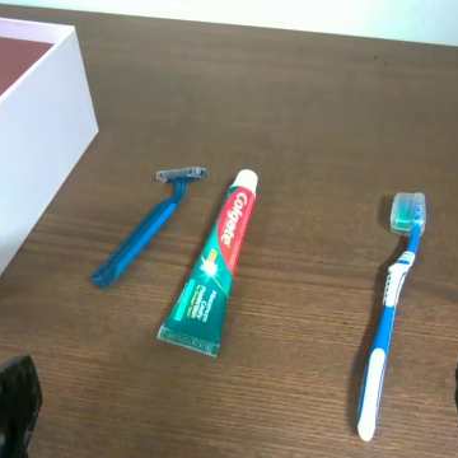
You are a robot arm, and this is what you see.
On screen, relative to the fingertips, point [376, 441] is lower.
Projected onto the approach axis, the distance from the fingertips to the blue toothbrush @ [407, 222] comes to 20.5 centimeters.
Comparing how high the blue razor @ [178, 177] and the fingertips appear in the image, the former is higher.
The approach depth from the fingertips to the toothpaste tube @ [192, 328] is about 11.9 centimeters.
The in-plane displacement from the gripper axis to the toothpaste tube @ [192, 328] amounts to 2.7 centimeters to the left and 8.0 centimeters down.
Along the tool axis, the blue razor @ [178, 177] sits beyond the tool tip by 24.8 centimeters.
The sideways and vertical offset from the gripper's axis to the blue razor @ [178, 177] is 5.0 centimeters to the left and 3.1 centimeters down.
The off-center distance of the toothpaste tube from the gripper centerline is 2.7 centimeters to the left.
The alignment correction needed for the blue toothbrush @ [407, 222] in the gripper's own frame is 12.3 centimeters to the right and 5.0 centimeters down.
